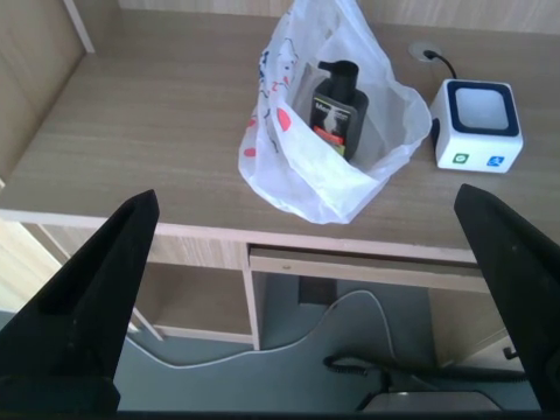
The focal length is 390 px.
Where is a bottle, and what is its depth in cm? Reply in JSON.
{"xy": [341, 100], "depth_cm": 43.9}
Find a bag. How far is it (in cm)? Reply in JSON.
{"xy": [320, 187], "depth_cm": 42.6}
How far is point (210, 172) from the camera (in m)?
0.508
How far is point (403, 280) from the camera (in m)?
0.564
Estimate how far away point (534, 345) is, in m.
0.091
